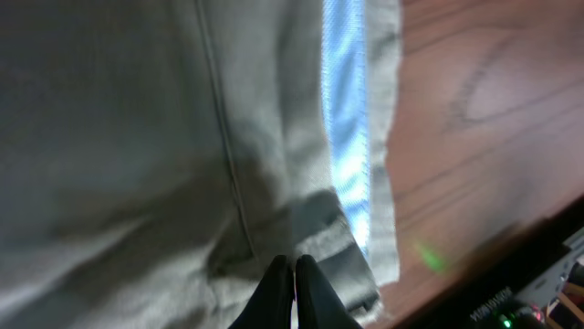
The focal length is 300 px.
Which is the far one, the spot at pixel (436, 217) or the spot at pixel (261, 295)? spot at pixel (436, 217)
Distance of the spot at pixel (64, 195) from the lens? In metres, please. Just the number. 0.095
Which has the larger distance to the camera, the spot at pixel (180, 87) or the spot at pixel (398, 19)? spot at pixel (398, 19)
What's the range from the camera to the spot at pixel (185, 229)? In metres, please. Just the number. 0.116
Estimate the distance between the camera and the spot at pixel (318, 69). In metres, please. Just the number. 0.112
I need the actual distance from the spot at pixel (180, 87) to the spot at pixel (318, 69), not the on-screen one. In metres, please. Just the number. 0.050
